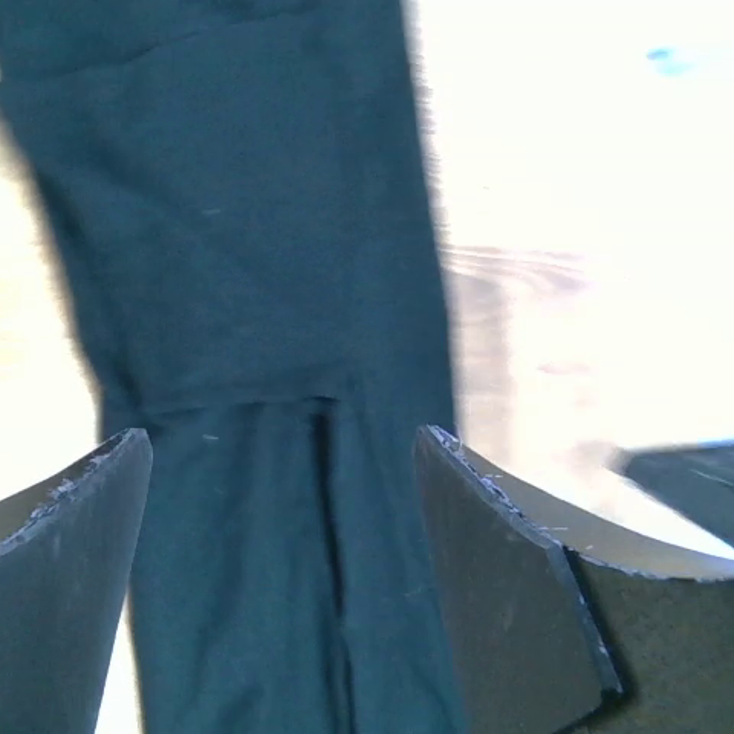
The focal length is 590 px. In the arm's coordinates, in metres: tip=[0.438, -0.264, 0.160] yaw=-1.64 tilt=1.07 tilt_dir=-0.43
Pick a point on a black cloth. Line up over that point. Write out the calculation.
Black cloth: pixel (222, 149)
Where the gripper would land: (111, 431)
Error right in the picture ≈ 0.052 m
Error up in the picture ≈ 0.143 m
Picture right, in the arm's axes = (cos(yaw), sin(yaw)) = (cos(-1.64), sin(-1.64)) = (-0.069, -0.998)
Picture up, in the arm's axes = (-sin(yaw), cos(yaw)) = (0.998, -0.069)
Move = error right · picture right + error up · picture up = 0.052 · (-0.069, -0.998) + 0.143 · (0.998, -0.069) = (0.139, -0.062) m
Target = tip + move = (0.438, -0.264) + (0.139, -0.062) = (0.577, -0.326) m
Length of the move = √(0.139² + (-0.062)²) = 0.152 m
Lined up before moving (within 0.02 m)? 0.152 ≥ 0.02, so no
